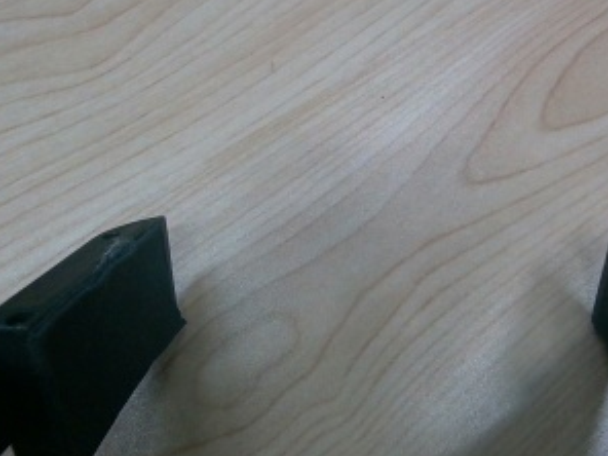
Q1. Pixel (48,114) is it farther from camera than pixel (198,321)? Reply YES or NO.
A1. YES

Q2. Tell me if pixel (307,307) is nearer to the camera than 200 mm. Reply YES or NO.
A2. YES

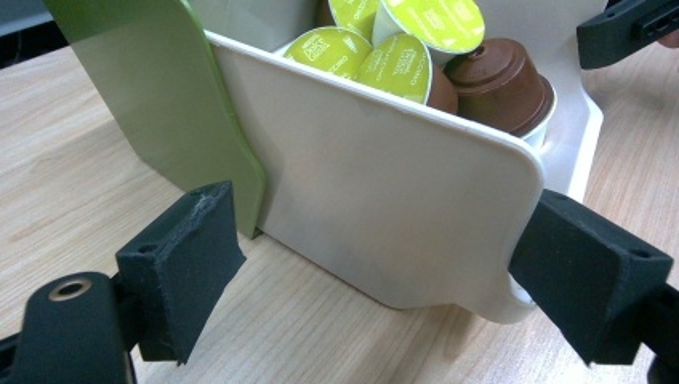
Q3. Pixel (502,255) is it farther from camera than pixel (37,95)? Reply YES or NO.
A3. NO

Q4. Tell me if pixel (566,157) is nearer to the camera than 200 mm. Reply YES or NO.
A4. YES

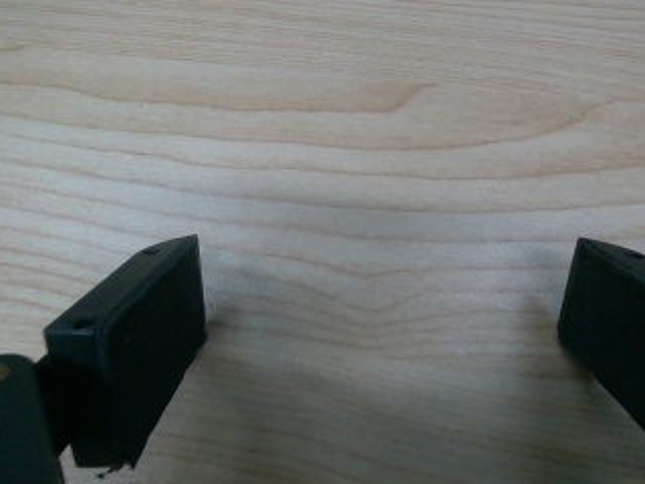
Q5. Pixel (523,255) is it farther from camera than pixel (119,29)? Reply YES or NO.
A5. NO

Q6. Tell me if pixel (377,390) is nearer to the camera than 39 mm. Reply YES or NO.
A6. NO

